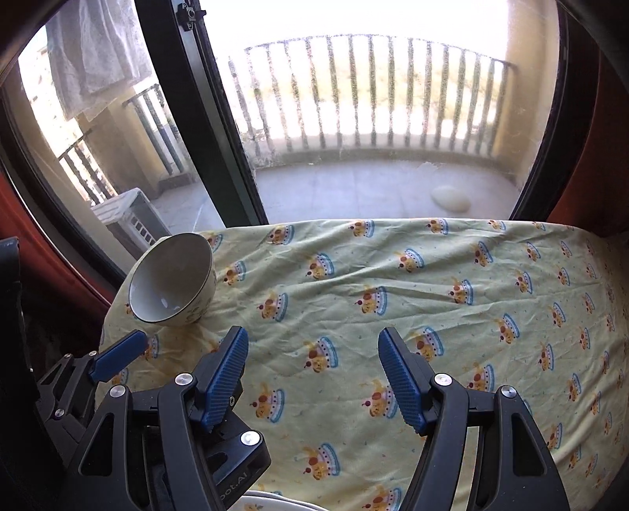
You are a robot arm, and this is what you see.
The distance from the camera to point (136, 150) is 154.9 cm.
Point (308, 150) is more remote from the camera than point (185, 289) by 18.6 cm.
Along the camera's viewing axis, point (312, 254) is 32.1 cm out.
